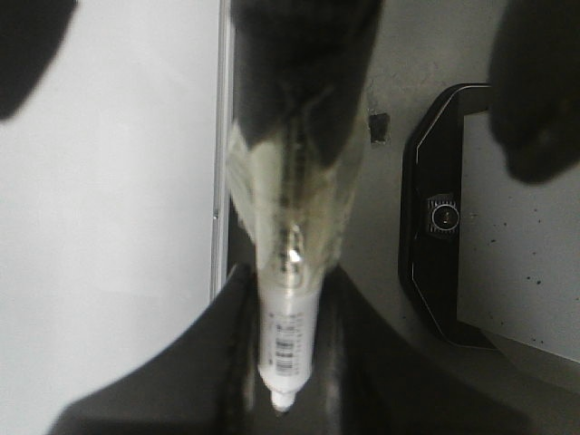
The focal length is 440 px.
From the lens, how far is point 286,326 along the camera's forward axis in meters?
0.11

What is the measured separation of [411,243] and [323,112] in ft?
2.92

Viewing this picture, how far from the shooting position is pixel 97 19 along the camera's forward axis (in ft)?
1.00

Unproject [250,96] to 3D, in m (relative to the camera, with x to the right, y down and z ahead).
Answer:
(-0.007, -0.019, 0.082)

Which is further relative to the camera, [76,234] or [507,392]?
[507,392]

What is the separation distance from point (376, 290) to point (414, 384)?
1.00 m

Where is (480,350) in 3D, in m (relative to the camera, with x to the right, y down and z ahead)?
(0.418, 0.337, 0.986)

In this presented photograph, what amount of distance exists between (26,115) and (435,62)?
0.93m

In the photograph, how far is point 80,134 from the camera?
0.30 metres

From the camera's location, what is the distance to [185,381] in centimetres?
6.9

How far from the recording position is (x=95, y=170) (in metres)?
0.31

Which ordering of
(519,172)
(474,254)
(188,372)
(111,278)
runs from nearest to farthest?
1. (188,372)
2. (111,278)
3. (519,172)
4. (474,254)

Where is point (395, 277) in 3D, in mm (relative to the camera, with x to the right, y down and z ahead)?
(242, 186, 1027)

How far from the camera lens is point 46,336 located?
292mm

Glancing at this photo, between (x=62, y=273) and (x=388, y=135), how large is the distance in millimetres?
843

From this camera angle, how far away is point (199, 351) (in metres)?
0.08

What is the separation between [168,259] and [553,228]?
472mm

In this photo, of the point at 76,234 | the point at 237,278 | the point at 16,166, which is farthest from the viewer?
the point at 76,234

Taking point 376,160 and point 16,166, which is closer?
point 16,166

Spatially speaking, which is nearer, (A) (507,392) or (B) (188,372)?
(B) (188,372)

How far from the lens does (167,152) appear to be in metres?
0.35

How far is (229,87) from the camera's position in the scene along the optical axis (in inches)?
15.51

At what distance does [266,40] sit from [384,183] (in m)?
0.98
